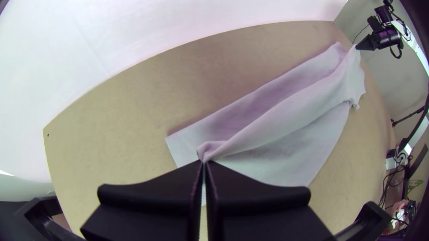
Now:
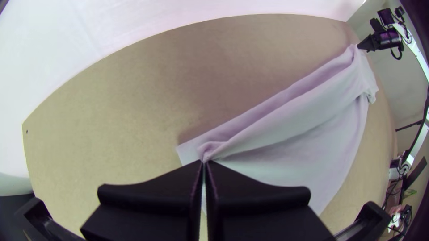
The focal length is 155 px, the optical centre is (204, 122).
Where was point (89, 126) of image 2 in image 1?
[103, 127]
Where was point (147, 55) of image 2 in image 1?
[145, 73]
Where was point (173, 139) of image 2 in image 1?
[164, 134]
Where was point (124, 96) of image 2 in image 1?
[129, 104]
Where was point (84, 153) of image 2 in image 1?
[99, 147]
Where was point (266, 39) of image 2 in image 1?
[240, 51]
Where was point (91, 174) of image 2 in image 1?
[104, 162]
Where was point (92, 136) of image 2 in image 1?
[105, 134]
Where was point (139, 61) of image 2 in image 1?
[139, 78]
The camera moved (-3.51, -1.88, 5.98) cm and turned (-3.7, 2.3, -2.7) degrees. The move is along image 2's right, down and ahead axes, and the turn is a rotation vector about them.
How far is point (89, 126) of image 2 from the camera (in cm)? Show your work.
Match in image 1: (103, 127)
Lens distortion: too large to triangulate
Depth ~ 15.6 cm
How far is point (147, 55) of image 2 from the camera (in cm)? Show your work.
Match in image 1: (145, 73)
Lens distortion: too large to triangulate
Depth ~ 18.6 cm
